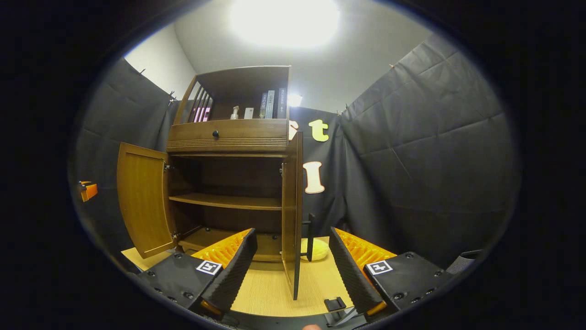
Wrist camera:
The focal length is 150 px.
Prompt: Distance of the brown wooden shoe cabinet at x=229, y=137 from the lens?
A. 51.8 cm B. 92.4 cm C. 164.8 cm
Response: A.

Prompt: between the point at x=193, y=101 and the point at x=172, y=130 which is further from camera
A. the point at x=172, y=130 B. the point at x=193, y=101
Response: B.

Prompt: So how far is the point at x=351, y=164 from the brown wooden shoe cabinet at x=229, y=137?
A. 102.4 cm B. 61.8 cm C. 169.7 cm D. 37.3 cm
Response: A.

